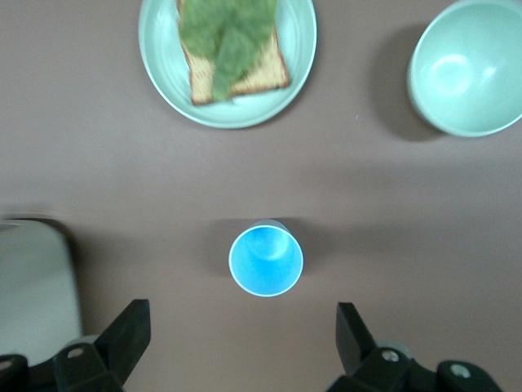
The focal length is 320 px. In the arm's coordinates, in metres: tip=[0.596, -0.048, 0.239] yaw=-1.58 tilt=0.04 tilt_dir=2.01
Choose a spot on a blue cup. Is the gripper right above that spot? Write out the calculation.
Blue cup: at (265, 256)
Where the gripper would land: (263, 227)
Error right in the image ~ 0.002 m
Error up in the image ~ -0.039 m
Image right, in the arm's axes = (cos(yaw), sin(yaw)) = (cos(-1.58), sin(-1.58)) = (-0.009, -1.000)
Image up, in the arm's axes = (-sin(yaw), cos(yaw)) = (1.000, -0.009)
Move = error right * image right + error up * image up = 0.002 * (-0.009, -1.000) + (-0.039) * (1.000, -0.009) = (-0.039, -0.002) m
New position = tip + move = (0.596, -0.048) + (-0.039, -0.002) = (0.557, -0.050) m
Distance to move = sqrt((-0.039)**2 + (-0.002)**2) = 0.039 m
Lined up (within 0.02 m)? 0.039 >= 0.02, so no
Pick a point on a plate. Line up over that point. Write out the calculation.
Plate: at (160, 46)
Where the gripper would land: (263, 227)
Error right in the image ~ -0.114 m
Error up in the image ~ 0.220 m
Image right, in the arm's axes = (cos(yaw), sin(yaw)) = (cos(-1.58), sin(-1.58)) = (-0.009, -1.000)
Image up, in the arm's axes = (-sin(yaw), cos(yaw)) = (1.000, -0.009)
Move = error right * image right + error up * image up = -0.114 * (-0.009, -1.000) + 0.220 * (1.000, -0.009) = (0.221, 0.112) m
New position = tip + move = (0.596, -0.048) + (0.221, 0.112) = (0.817, 0.064) m
Distance to move = sqrt(0.221**2 + 0.112**2) = 0.248 m
Lined up to begin with (within 0.02 m)? 0.248 >= 0.02, so no
